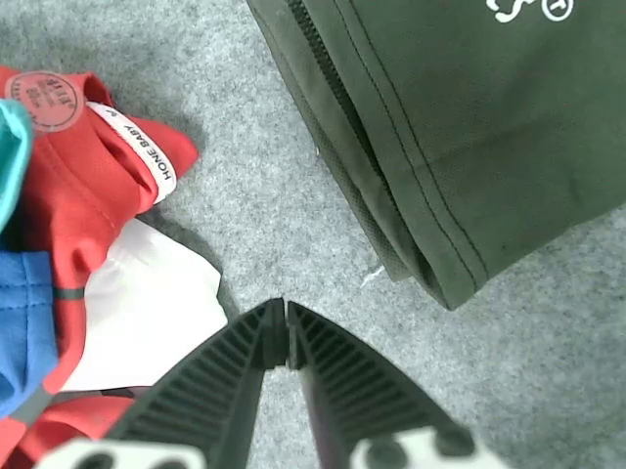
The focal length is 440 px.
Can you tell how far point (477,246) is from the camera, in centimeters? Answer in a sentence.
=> Measured from the camera, point (477,246) is 17.2cm away.
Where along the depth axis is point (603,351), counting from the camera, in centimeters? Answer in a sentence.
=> The camera sees point (603,351) at a depth of 19.4cm.
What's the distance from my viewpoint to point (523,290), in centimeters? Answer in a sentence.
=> In camera coordinates, point (523,290) has a depth of 19.5cm.
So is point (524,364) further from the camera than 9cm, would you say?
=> Yes
